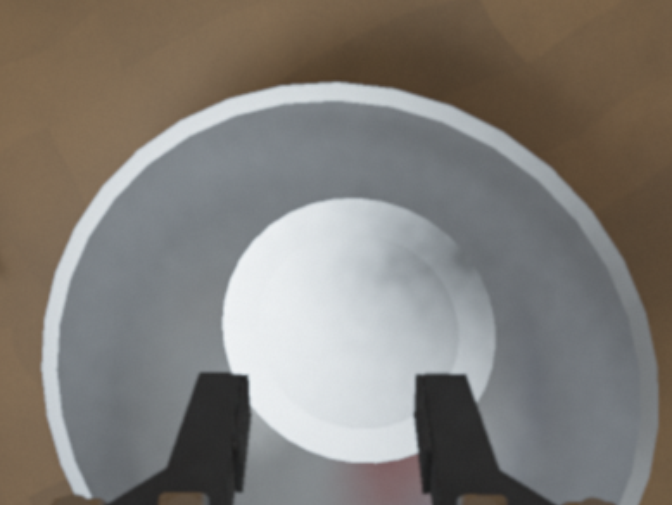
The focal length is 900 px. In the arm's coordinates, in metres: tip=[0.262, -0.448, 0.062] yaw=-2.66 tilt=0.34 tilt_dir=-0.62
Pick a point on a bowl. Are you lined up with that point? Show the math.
Bowl: pixel (341, 315)
Spot straight below the gripper: (367, 303)
Gap right in the picture ≈ -0.006 m
Gap up in the picture ≈ -0.003 m
Picture right, in the arm's axes = (cos(yaw), sin(yaw)) = (cos(-2.66), sin(-2.66)) = (-0.886, -0.463)
Picture up, in the arm's axes = (-sin(yaw), cos(yaw)) = (0.463, -0.886)
Move = gap right × picture right + gap up × picture up = -0.006 × (-0.886, -0.463) + (-0.003) × (0.463, -0.886) = (0.004, 0.005) m
New position = tip + move = (0.262, -0.448) + (0.004, 0.005) = (0.266, -0.443) m
Distance to move = √(0.004² + 0.005²) = 0.006 m
Lined up (within 0.02 m)? 0.006 < 0.02, so yes
